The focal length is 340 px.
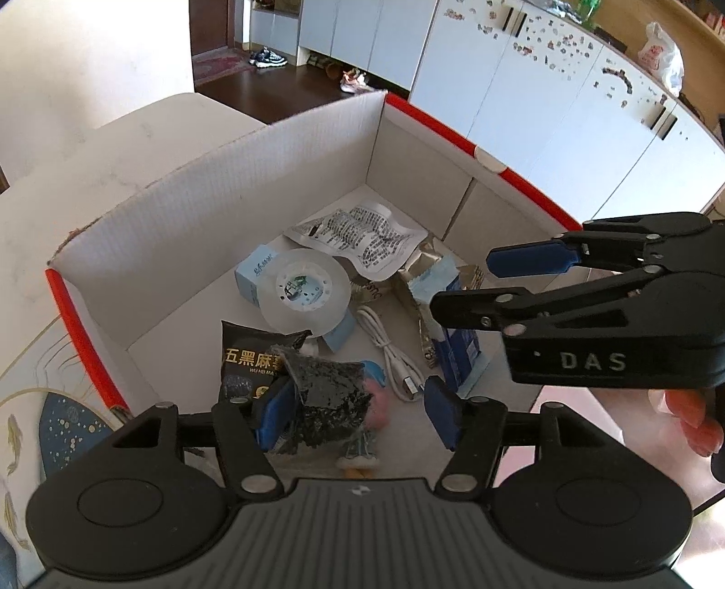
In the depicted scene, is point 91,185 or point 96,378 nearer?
point 96,378

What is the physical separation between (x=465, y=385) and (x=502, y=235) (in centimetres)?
13.1

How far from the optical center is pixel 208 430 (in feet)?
0.29

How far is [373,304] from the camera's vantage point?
25.8 centimetres

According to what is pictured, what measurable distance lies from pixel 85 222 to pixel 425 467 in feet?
1.34

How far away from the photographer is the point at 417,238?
0.26 m

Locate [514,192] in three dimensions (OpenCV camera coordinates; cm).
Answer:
(12.0, -8.2, 24.7)

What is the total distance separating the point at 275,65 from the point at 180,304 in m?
2.60

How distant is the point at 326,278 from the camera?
22.5 cm

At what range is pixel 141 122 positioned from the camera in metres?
0.38

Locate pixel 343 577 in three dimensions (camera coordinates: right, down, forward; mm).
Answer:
(-3, 42, 38)

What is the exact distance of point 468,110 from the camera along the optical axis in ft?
5.17

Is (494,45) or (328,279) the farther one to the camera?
(494,45)

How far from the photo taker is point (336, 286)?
22.4 cm

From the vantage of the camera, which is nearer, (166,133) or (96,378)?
(96,378)

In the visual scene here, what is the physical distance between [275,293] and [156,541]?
18.3 cm

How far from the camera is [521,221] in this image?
25.6cm
